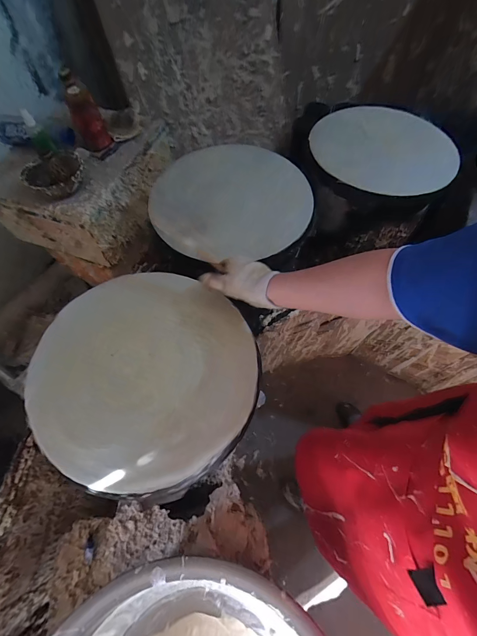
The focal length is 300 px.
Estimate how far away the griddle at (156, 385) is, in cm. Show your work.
Edges: (23, 385), (258, 385)
Actual span ≈ 40.3 cm
Apparent span = 258 - 23 = 235 px
Depth = focal length × actual span / apparent span = 300 × 40.3 / 235 = 51.4 cm
